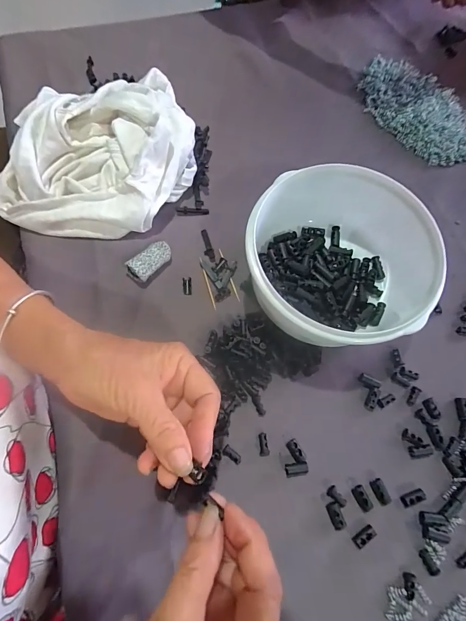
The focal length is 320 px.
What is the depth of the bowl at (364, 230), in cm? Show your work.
Edges: (245, 254), (445, 254)
True span ≈ 18.4 cm
Span in pixels = 445 − 245 = 200 px
Distance from the camera = focal length × true span ÷ span in pixels = 320 × 18.4 ÷ 200 = 29.4 cm
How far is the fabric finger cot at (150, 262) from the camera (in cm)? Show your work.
Edges: (130, 276), (168, 245)
True span ≈ 4.9 cm
Span in pixels = √((168 − 130)² + (276 − 245)²) = 49 px
Distance from the camera = focal length × true span ÷ span in pixels = 320 × 4.9 ÷ 49 = 32.0 cm
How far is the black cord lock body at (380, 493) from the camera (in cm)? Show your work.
Edges: (374, 479), (387, 505)
True span ≈ 2.4 cm
Span in pixels = √((387 − 374)² + (505 − 479)²) = 29 px
Distance from the camera = focal length × true span ÷ span in pixels = 320 × 2.4 ÷ 29 = 26.5 cm
